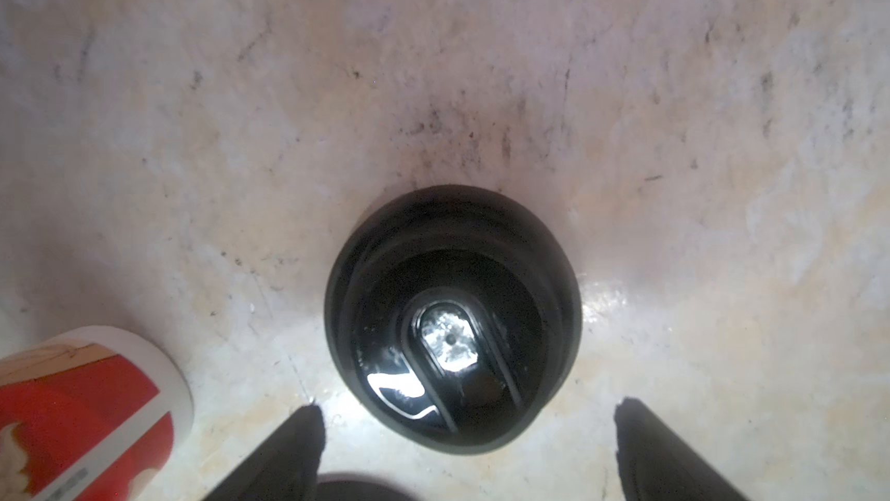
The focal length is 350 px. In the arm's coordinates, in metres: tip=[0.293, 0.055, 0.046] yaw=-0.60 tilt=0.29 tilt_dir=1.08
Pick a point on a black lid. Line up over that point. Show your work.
Black lid: pixel (452, 316)
Going straight down, the gripper lands at: (470, 388)
Gap right in the image ~ -0.006 m
Gap up in the image ~ 0.024 m
Image right, in the arm's axes = (cos(yaw), sin(yaw)) = (cos(-0.60), sin(-0.60)) = (0.825, -0.565)
Image up, in the arm's axes = (-sin(yaw), cos(yaw)) = (0.565, 0.825)
Move = gap right * image right + gap up * image up = -0.006 * (0.825, -0.565) + 0.024 * (0.565, 0.825) = (0.009, 0.023) m
Target = tip + move = (0.293, 0.055) + (0.009, 0.023) = (0.302, 0.078) m
Distance to move = sqrt(0.009**2 + 0.023**2) = 0.025 m
Lined up before the move (within 0.02 m)? 0.025 >= 0.02, so no
